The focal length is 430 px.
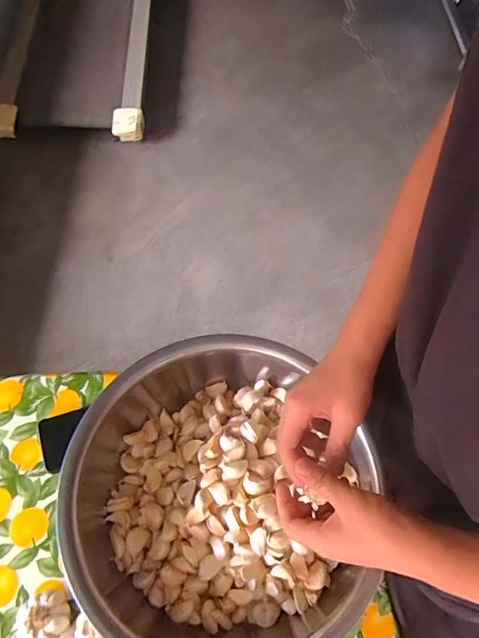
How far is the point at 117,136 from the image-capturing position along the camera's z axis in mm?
1738

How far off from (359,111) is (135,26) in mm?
1006

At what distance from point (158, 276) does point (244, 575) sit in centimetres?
121.6

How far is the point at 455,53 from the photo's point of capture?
2113mm

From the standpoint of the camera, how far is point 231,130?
1.753 meters

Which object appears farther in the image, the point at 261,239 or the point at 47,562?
the point at 261,239

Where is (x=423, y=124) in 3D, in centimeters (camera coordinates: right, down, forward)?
(81.1, -85.0, 190.7)

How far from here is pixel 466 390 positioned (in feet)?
0.912

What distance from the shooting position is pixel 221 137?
69.21 inches

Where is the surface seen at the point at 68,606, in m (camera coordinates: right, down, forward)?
(-0.206, 0.348, 0.504)

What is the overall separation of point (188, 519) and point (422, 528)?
0.272 m

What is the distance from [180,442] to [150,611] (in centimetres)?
19.9

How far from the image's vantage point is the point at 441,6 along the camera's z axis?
2.235 m

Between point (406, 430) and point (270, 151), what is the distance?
5.140 ft

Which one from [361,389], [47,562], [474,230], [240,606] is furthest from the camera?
[47,562]

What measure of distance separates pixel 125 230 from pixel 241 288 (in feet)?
1.617

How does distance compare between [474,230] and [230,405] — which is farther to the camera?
[230,405]

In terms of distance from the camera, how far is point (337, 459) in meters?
0.429

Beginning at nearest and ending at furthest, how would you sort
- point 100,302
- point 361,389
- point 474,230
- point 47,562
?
point 474,230
point 361,389
point 47,562
point 100,302

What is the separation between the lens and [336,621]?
0.436m

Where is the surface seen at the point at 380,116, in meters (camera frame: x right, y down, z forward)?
(0.630, -0.895, 1.939)

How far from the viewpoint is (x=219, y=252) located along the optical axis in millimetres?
1632

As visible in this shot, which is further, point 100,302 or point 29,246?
point 29,246
